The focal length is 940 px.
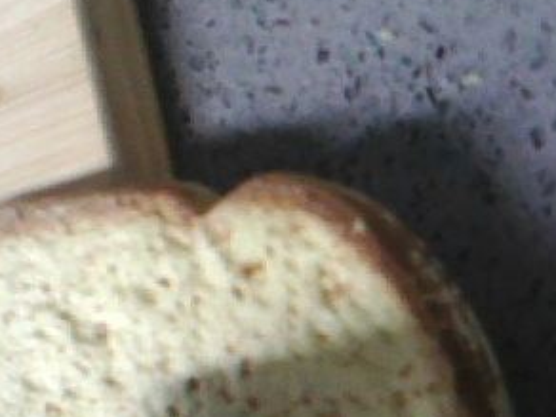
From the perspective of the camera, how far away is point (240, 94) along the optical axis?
0.167m

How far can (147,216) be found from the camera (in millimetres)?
137

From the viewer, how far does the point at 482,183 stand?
0.471 ft

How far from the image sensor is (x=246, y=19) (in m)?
0.165

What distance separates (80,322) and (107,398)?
12 millimetres

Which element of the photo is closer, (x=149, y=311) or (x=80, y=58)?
(x=149, y=311)

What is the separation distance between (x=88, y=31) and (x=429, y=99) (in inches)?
2.36

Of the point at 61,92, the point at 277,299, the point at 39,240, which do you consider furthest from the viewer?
the point at 61,92

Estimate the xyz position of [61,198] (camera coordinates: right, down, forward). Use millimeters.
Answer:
(-33, -1, 147)

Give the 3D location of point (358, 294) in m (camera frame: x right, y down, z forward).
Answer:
(0.011, 0.011, 0.121)

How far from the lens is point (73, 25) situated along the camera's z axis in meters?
0.166

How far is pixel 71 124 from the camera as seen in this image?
16.8cm

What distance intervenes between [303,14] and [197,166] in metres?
0.034

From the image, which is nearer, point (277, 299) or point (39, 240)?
point (277, 299)

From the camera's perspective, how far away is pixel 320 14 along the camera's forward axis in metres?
0.158

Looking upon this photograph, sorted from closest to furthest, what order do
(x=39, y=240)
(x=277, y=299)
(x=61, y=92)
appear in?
(x=277, y=299) < (x=39, y=240) < (x=61, y=92)

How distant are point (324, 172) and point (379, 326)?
44 millimetres

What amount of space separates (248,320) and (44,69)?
0.223ft

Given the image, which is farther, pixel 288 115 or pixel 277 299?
pixel 288 115

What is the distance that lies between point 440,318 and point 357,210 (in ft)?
0.059

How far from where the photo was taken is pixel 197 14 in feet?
0.561

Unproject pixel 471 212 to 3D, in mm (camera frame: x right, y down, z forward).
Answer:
(30, 1, 145)

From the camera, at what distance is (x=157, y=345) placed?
0.452ft
